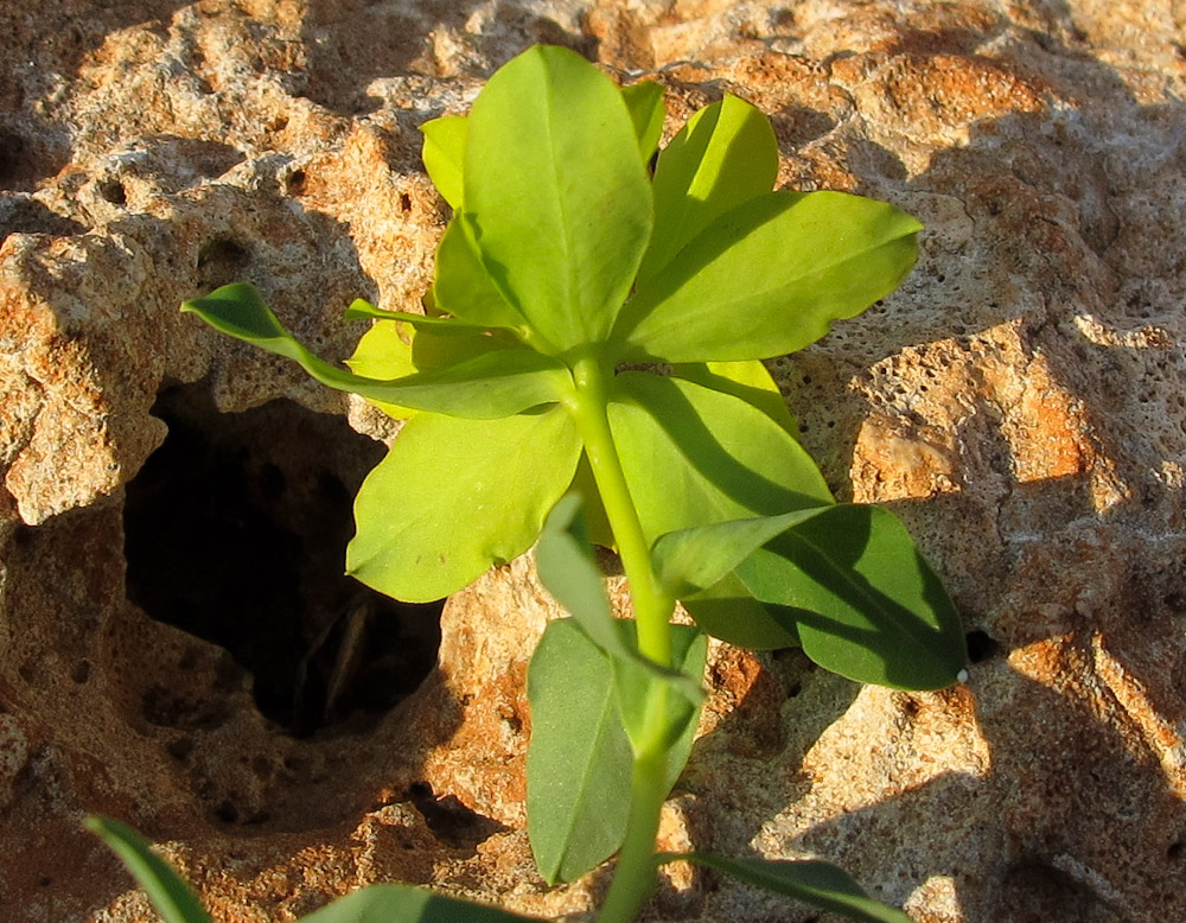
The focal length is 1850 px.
### Give your best guess for how wide the hole in rock at (272, 559) is.
34 millimetres

### Is the leaf rosette at (611, 307) more than 95 millimetres in width? (yes/no)
no

### If you measured the broad green leaf at (420, 389) with a tape, what would you get along its longest side?
34 millimetres

### In three-dimensional space, how far apart are the broad green leaf at (420, 389) and the leaf rosette at (611, 307)?
19 millimetres

### Of the hole in rock at (272, 559) and the leaf rosette at (611, 307), which has the smaller depth?
the leaf rosette

### distance camera the broad green leaf at (420, 389)
156 millimetres

